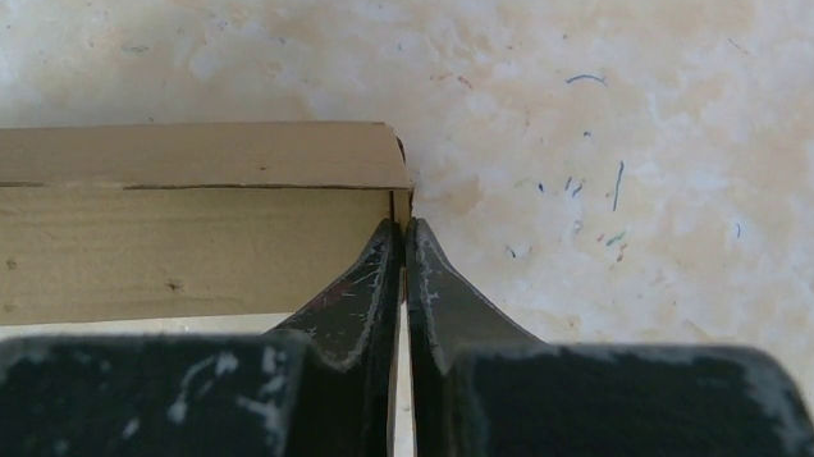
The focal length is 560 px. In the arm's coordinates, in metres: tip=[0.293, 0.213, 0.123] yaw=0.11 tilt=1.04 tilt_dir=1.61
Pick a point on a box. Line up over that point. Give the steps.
Box: at (105, 223)
Where the gripper would land: (382, 235)
Gap right in the image: about -0.073 m
Gap up in the image: about 0.001 m
Image right, in the arm's axes = (cos(yaw), sin(yaw)) = (cos(0.11), sin(0.11)) = (0.994, 0.110)
Image up, in the arm's axes = (-sin(yaw), cos(yaw)) = (-0.110, 0.994)
Move = gap right * image right + gap up * image up = -0.073 * (0.994, 0.110) + 0.001 * (-0.110, 0.994) = (-0.073, -0.007) m
Goal = tip + move = (0.293, 0.213) + (-0.073, -0.007) = (0.220, 0.206) m
Distance to move = sqrt((-0.073)^2 + (-0.007)^2) = 0.073 m
Lined up to begin with (within 0.02 m)? 0.073 >= 0.02, so no
